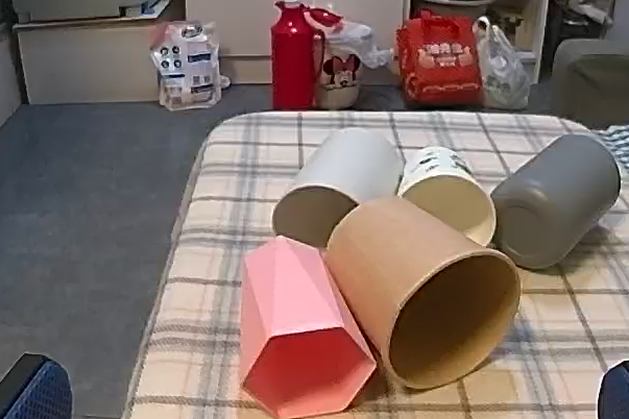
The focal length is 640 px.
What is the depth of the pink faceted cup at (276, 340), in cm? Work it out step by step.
Real size: about 6.1 cm
Edges: (239, 360), (345, 304)
Apparent size = sqrt((345 - 239)^2 + (360 - 304)^2) = 120 px
Depth = focal length * real size / apparent size = 640 * 6.1 / 120 = 32.5 cm
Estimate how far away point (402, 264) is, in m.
0.328
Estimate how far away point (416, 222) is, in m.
0.360
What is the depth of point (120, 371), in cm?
101.2
